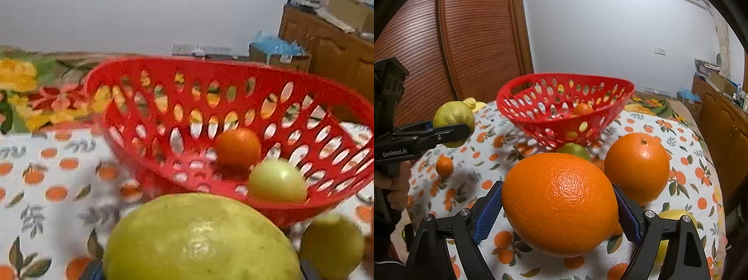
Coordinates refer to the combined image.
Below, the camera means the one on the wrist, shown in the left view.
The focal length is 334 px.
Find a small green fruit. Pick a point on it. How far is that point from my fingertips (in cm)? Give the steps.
Where the fingertips would meet: at (202, 265), depth ≈ 13.1 cm
Small green fruit: at (277, 182), depth ≈ 26.2 cm
Ahead = object depth − fingertip depth = 26.2 − 13.1 = 13.1 cm
Right of the fingertips ≈ 6.0 cm
Down from the fingertips ≈ -3.2 cm
Straight-line distance = √(ahead² + right² + down²) = √(13.1² + 6.0² + (-3.2)²) = 14.8 cm
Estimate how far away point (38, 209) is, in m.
0.27
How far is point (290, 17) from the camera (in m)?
2.07
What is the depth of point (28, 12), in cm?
164.9
